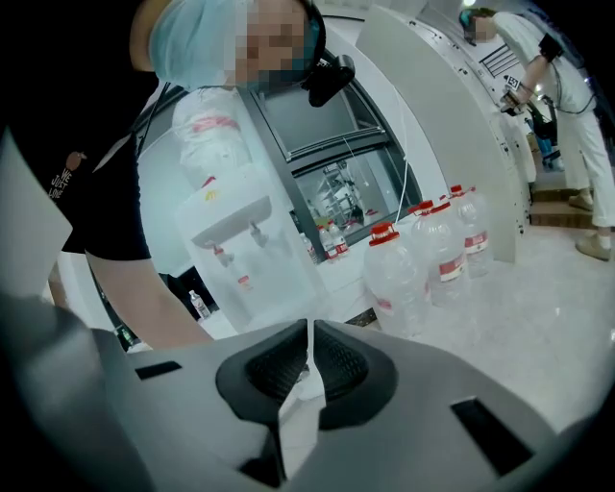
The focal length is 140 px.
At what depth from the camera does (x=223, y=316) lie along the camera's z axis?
81.5cm

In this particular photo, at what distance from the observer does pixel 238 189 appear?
0.331 meters

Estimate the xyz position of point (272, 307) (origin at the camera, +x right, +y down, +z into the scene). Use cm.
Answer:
(-11.4, 18.3, 40.6)

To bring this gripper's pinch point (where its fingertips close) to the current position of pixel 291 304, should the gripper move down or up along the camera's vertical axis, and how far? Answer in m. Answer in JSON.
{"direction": "down", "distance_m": 0.117}

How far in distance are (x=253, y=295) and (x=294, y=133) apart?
48.66 inches

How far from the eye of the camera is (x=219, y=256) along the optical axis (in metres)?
0.329

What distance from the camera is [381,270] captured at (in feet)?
1.627

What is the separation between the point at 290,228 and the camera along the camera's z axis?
1.222ft

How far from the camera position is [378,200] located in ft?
4.977

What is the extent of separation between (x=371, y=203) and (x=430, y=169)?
2.511 ft

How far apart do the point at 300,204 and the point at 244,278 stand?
0.656 m

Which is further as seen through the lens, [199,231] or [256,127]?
[256,127]

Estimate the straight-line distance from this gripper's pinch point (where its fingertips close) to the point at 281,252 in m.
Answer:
0.301

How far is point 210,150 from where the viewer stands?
33.7cm

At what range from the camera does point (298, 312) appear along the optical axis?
0.403 metres

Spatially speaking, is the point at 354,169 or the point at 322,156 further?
the point at 354,169

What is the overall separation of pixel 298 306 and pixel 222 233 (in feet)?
0.970

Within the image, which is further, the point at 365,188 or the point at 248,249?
the point at 365,188

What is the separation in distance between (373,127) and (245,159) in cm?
113.3

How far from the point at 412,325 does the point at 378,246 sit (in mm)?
367

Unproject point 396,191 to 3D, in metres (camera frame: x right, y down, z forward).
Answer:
(0.825, -0.532, 1.230)

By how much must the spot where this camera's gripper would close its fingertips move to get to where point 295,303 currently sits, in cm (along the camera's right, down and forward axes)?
(-3.8, 11.3, 30.3)

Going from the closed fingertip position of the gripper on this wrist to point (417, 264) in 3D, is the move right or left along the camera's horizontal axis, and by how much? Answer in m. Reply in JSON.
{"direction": "right", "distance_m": 0.392}

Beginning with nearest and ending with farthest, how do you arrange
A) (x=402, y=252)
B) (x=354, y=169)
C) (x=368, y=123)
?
(x=402, y=252), (x=368, y=123), (x=354, y=169)

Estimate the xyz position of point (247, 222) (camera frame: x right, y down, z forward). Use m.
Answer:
(-0.167, -0.064, 0.363)

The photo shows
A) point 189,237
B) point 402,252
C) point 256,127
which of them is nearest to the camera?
point 189,237

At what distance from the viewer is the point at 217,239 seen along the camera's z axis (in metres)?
0.355
